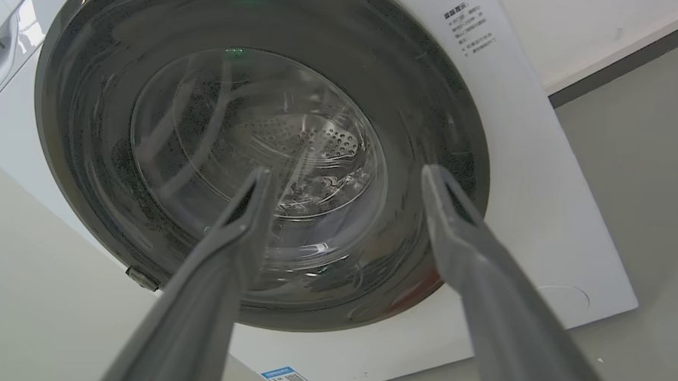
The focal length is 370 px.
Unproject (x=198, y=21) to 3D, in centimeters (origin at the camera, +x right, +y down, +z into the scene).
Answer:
(-13.3, -16.0, 33.9)

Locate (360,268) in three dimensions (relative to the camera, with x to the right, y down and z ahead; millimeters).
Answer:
(28, 102, 503)

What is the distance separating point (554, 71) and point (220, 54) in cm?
87.5

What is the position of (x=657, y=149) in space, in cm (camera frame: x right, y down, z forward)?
(61.1, -7.8, 69.0)

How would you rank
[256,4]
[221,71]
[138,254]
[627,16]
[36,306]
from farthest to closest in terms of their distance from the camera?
[36,306], [627,16], [138,254], [221,71], [256,4]

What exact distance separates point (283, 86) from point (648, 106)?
820 millimetres

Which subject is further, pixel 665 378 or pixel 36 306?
pixel 36 306

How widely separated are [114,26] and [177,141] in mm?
166

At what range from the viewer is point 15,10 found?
1.289 feet

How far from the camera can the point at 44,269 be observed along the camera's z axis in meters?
1.031

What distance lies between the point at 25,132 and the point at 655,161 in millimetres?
1020

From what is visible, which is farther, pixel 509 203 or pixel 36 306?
pixel 36 306

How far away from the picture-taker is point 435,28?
330mm

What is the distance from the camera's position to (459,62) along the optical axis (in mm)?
345

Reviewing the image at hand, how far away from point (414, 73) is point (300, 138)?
0.199m

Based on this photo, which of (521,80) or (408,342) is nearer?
(521,80)

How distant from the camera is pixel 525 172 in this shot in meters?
0.412

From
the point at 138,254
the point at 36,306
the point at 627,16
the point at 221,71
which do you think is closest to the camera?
the point at 221,71

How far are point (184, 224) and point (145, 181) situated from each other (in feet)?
0.265

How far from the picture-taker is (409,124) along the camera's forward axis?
36.0 centimetres

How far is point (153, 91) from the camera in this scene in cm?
41.5

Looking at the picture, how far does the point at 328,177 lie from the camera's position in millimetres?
509

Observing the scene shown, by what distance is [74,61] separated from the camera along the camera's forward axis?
1.223 ft
